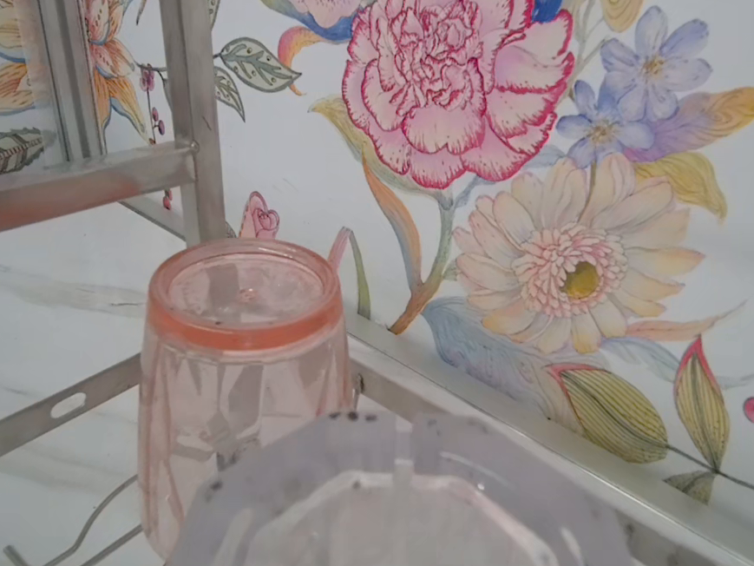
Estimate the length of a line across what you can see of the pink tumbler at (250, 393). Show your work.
Actual span: about 6.2 cm
Edges: (139, 398), (353, 390)
Span in the image = sqrt((353 - 139)^2 + (398 - 390)^2) = 214 px
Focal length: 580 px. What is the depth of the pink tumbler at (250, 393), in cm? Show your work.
Depth = focal length * actual span / span in the image = 580 * 6.2 / 214 = 16.8 cm
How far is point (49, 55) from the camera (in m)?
0.594
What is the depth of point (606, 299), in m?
0.323
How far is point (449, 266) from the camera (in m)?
0.385
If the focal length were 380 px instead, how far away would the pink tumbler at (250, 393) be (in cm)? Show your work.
Depth = focal length * actual span / span in the image = 380 * 6.2 / 214 = 11.0 cm
